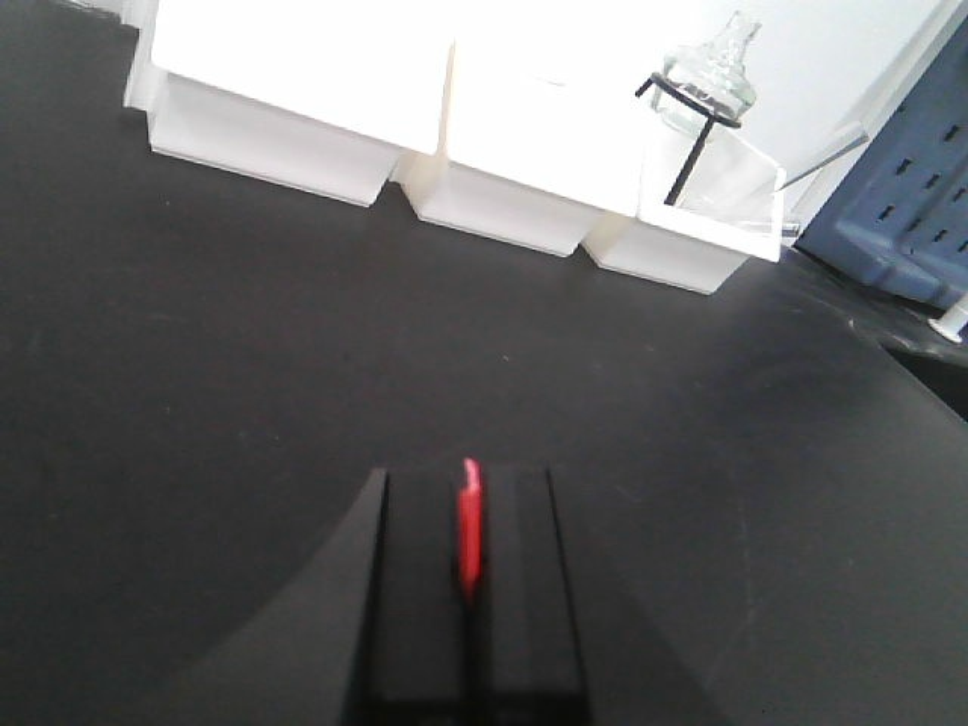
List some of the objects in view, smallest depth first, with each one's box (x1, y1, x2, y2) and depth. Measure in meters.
black metal ring stand: [635, 73, 741, 206]; 0.554 m
clear glass flask: [652, 11, 761, 136]; 0.556 m
white plastic bin: [582, 113, 785, 293]; 0.625 m
blue plastic crate: [797, 21, 968, 307]; 0.980 m

